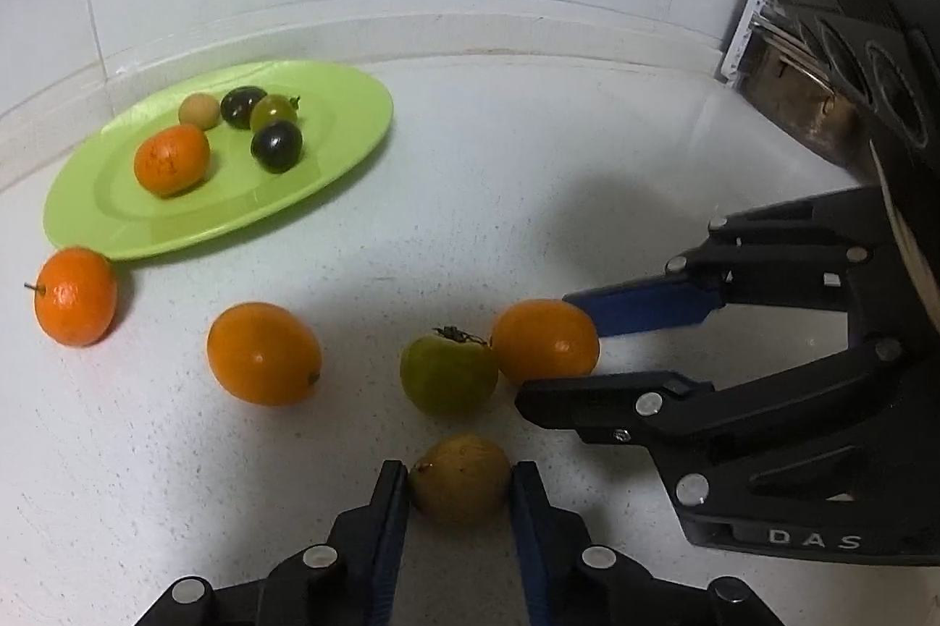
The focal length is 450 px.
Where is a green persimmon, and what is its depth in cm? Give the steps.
Position in the image: (447, 372)
Endpoints: (400, 376), (498, 367)
Span in the image = sqrt((498 - 400)**2 + (376 - 367)**2) = 98 px
Physical span ~ 2.9 cm
Depth = focal length * physical span / span in the image = 450 * 2.9 / 98 = 13.3 cm
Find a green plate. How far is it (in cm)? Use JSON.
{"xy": [102, 218], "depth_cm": 16.3}
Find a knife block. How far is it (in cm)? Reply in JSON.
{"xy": [790, 81], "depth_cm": 34.5}
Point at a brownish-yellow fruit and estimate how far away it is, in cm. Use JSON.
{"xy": [460, 480], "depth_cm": 10.8}
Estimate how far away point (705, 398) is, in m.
0.088
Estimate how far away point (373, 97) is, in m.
0.226
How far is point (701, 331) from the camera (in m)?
0.176
